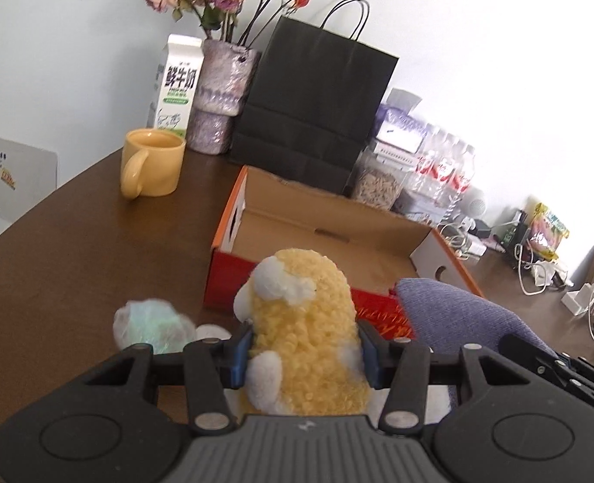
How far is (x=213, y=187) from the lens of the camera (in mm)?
534

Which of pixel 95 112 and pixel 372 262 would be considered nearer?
pixel 372 262

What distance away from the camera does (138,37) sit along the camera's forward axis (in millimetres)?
608

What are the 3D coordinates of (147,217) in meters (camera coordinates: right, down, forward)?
(-0.200, -0.033, 0.399)

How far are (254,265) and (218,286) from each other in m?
0.043

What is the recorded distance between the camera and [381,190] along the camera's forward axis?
26.78 inches

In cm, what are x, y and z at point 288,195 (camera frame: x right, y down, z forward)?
(-1.3, -6.9, 48.3)

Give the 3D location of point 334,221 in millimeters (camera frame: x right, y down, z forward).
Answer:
(58, -32, 507)

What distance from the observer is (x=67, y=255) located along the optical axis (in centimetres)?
28.8

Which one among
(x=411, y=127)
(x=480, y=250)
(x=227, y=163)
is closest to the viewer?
(x=411, y=127)

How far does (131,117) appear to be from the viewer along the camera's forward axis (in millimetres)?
712

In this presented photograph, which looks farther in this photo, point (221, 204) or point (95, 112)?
point (95, 112)

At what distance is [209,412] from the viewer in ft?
0.203

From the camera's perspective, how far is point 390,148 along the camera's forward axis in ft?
1.980

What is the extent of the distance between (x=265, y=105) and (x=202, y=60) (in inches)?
6.22

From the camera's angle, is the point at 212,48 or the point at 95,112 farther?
the point at 95,112

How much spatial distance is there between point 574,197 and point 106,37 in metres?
1.471

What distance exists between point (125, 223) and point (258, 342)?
326 millimetres

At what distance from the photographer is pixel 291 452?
1.95 inches

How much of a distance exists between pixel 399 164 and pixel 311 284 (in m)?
0.560

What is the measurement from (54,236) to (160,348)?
9.16 inches

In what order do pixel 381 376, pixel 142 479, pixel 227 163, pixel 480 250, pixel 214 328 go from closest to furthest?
pixel 142 479 < pixel 381 376 < pixel 214 328 < pixel 227 163 < pixel 480 250

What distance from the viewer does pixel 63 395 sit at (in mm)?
56
